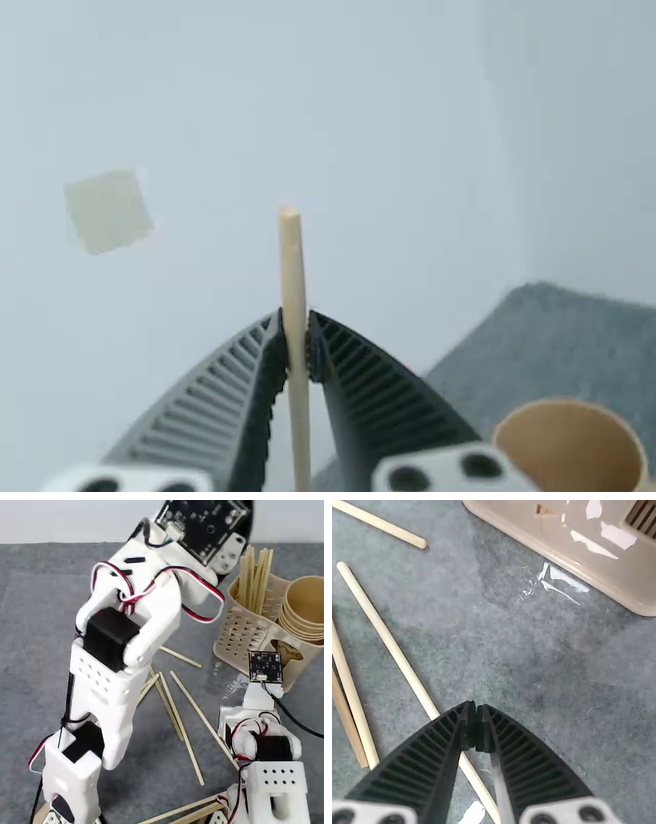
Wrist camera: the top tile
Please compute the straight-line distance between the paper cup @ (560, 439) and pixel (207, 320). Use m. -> The distance is about 0.30 metres.
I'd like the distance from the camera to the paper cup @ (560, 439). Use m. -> Roughly 0.28 metres.
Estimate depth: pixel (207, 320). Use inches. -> Around 17 inches.
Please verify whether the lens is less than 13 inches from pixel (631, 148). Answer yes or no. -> No.
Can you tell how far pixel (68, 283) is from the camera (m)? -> I'd say 0.36 metres.
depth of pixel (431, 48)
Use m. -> 0.56 metres.
